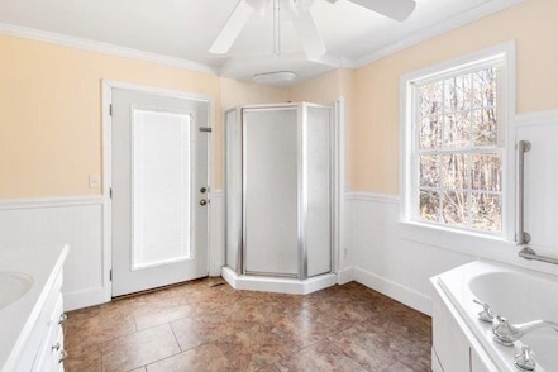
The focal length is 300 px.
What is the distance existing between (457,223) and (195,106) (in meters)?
2.76

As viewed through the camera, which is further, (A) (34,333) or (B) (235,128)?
(B) (235,128)

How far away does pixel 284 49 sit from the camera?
2.84 meters

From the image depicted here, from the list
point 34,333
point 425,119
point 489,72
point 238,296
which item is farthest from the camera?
point 238,296

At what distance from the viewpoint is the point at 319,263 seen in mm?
3136

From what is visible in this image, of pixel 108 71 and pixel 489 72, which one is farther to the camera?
pixel 108 71

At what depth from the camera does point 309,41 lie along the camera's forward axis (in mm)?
1453

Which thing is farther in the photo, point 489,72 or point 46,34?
point 46,34

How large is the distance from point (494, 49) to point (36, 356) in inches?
112

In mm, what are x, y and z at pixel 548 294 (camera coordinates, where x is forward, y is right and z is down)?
(1626, 1526, 605)

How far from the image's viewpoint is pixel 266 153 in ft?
10.3

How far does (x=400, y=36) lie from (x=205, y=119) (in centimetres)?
213

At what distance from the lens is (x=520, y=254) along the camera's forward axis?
1.83 m

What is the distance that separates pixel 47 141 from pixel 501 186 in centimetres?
357

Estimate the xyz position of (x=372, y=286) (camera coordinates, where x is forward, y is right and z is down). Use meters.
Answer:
(3.03, 0.96, 1.00)

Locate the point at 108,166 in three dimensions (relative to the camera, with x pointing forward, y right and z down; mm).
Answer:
(2881, -1556, -197)

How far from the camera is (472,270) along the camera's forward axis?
1872mm

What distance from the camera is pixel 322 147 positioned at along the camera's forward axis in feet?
10.2

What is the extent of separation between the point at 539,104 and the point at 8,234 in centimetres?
394

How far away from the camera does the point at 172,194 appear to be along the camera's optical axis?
10.5 feet

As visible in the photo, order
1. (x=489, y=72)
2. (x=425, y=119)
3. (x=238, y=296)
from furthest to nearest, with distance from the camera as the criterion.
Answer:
(x=238, y=296) → (x=425, y=119) → (x=489, y=72)

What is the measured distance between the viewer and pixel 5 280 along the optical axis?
1281 mm

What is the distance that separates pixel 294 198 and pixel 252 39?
1537 mm
